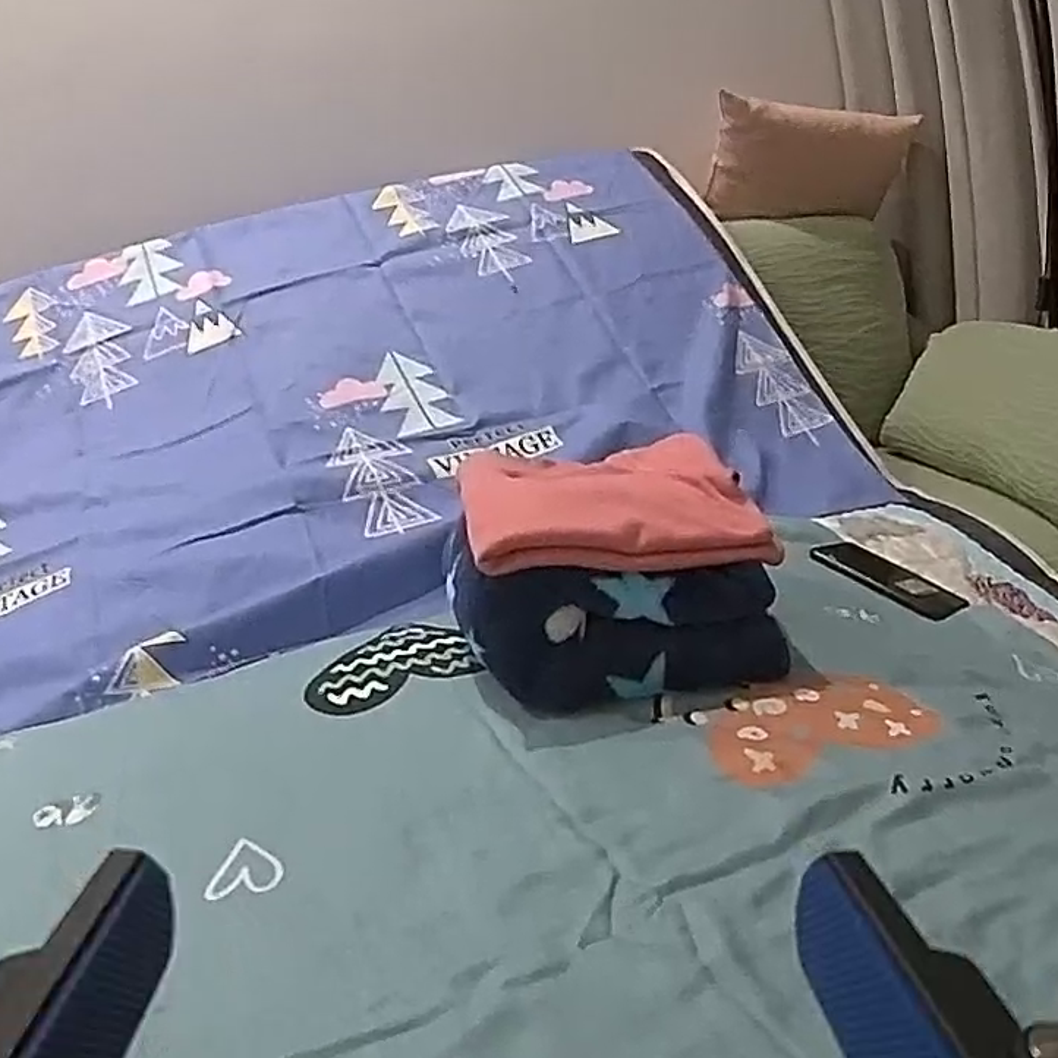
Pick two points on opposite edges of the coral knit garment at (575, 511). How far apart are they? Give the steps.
True size ≈ 19.0 cm
Edge pixels: (464, 521), (749, 496)
Size in pixels = √((749 - 464)² + (521 - 496)²) = 286 px
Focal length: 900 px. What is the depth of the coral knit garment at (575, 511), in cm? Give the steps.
Depth = focal length · true size / size in pixels = 900 · 19.0 / 286 = 59.8 cm
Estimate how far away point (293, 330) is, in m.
1.169
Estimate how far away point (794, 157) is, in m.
1.300
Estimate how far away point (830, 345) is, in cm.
131.8
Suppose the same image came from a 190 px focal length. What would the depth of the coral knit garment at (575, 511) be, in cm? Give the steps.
Depth = focal length · true size / size in pixels = 190 · 19.0 / 286 = 12.6 cm
